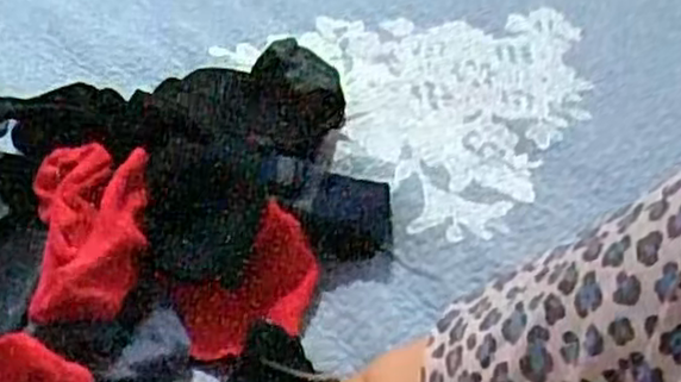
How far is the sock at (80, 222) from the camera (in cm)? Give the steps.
Edge pixels: (93, 143), (85, 319)
True size ≈ 9.7 cm
Size in pixels = sqrt((93 - 85)^2 + (319 - 143)^2) = 176 px
Focal length ≈ 870 px
Depth = focal length * true size / size in pixels = 870 * 9.7 / 176 = 47.9 cm
